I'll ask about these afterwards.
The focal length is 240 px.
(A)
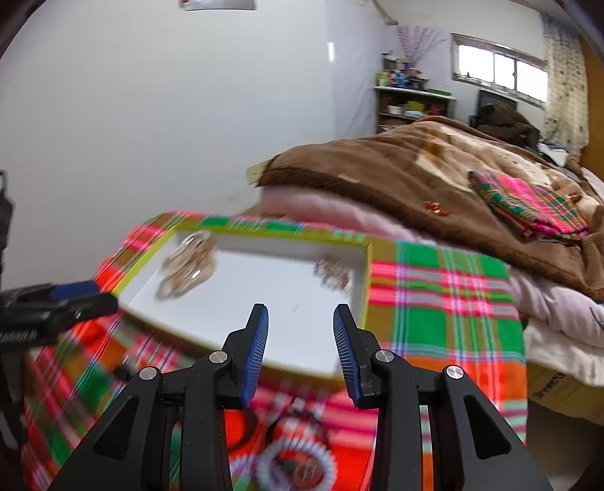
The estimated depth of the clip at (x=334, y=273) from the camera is 26.1cm.
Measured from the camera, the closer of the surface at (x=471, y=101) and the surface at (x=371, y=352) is the surface at (x=371, y=352).
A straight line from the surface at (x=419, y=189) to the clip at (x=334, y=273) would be 32.6cm long.
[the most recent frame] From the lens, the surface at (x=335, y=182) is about 42.2cm away.
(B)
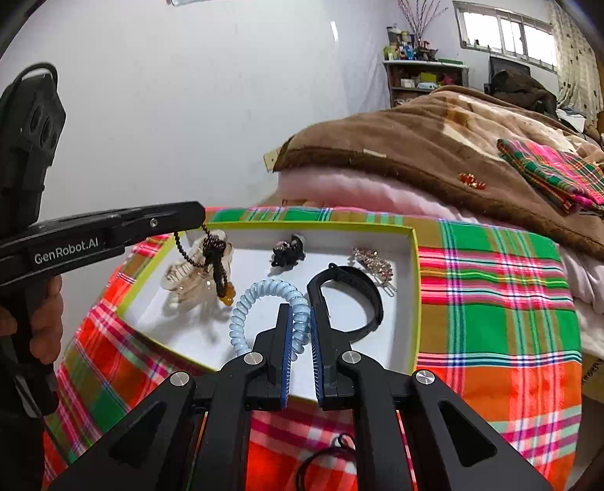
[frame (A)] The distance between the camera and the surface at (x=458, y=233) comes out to 34.0cm.
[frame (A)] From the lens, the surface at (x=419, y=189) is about 45.5cm away.
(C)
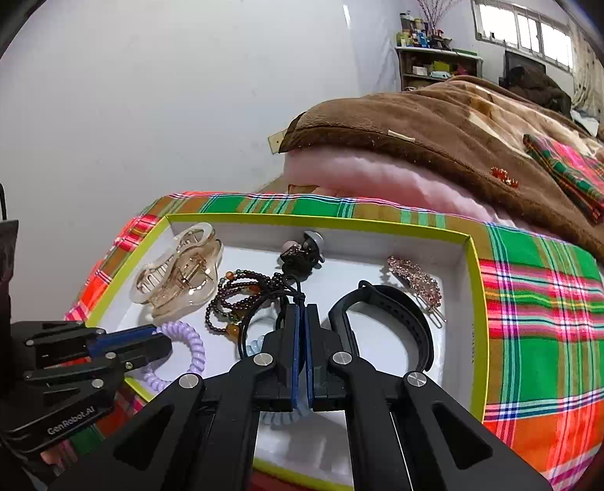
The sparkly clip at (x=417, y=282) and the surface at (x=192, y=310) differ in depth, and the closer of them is the sparkly clip at (x=417, y=282).
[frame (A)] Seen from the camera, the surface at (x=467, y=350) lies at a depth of 16.6cm.
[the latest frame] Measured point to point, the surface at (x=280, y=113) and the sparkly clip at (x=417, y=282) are 108.5cm apart.
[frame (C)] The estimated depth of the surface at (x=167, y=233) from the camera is 23.1cm.
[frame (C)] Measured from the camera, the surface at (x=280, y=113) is 100.0cm away.
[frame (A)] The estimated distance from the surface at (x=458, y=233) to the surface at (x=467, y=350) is 23.7cm.
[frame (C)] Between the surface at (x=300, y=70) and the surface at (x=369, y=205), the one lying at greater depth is the surface at (x=300, y=70).
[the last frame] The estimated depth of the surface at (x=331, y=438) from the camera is 9.3cm.
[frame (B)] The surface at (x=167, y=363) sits 17.6cm from the camera.
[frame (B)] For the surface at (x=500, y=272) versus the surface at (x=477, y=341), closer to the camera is the surface at (x=477, y=341).
